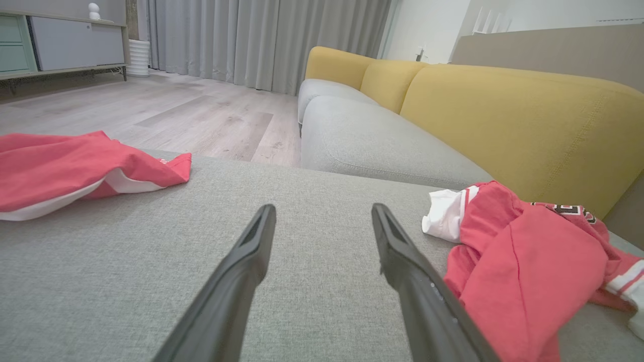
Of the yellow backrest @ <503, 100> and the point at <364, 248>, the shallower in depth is the point at <364, 248>.
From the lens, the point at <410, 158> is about 68 cm away.
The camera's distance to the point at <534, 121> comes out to 70 cm.
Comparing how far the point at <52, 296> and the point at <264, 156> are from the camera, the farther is the point at <264, 156>.
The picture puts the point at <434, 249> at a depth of 27 cm.
